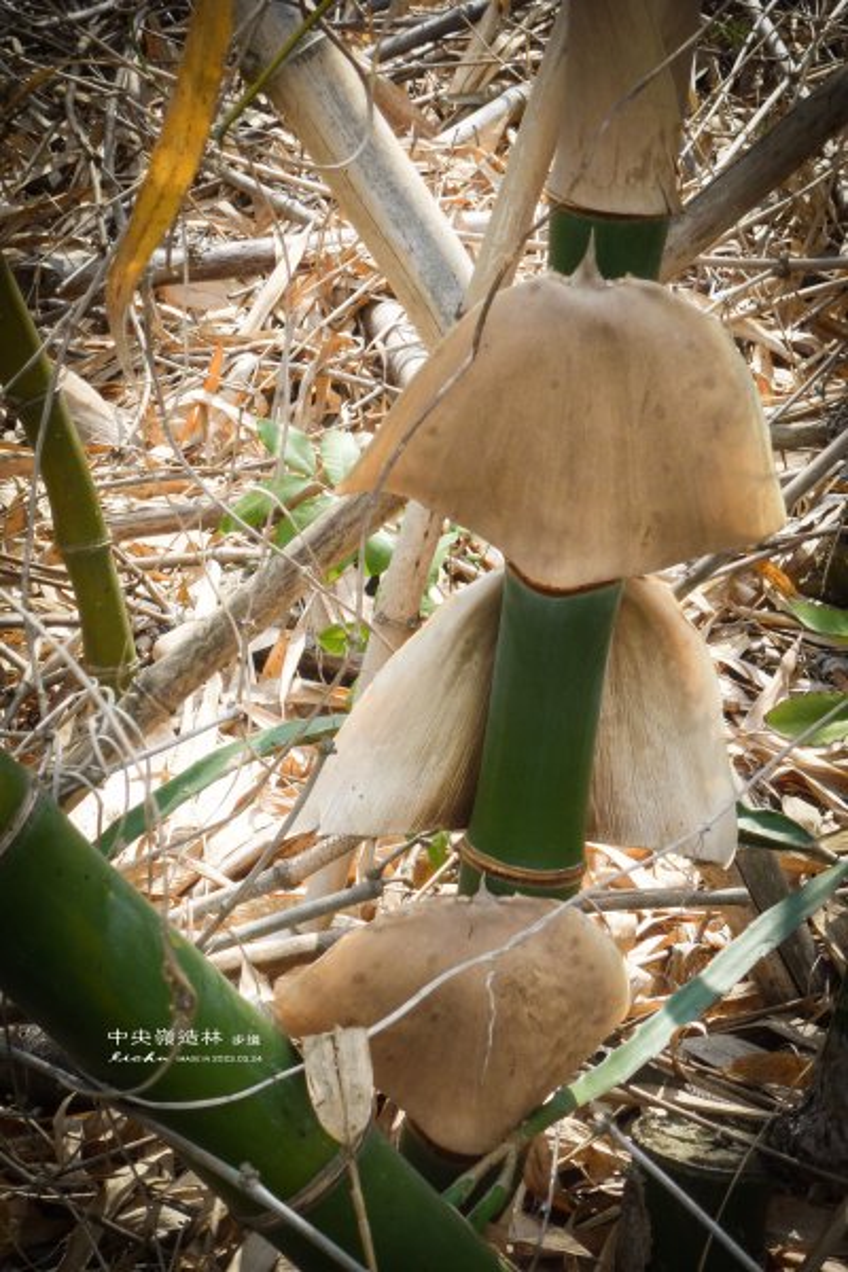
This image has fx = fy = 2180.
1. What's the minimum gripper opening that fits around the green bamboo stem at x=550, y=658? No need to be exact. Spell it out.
Five centimetres.
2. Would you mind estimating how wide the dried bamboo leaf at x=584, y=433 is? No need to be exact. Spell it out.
Seventeen centimetres.
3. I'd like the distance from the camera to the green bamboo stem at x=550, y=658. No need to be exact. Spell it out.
One hundred three centimetres.
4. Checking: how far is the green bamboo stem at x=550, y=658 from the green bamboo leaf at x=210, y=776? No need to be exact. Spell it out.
Thirty-two centimetres.
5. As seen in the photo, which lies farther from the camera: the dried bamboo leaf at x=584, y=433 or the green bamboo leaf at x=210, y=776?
The green bamboo leaf.
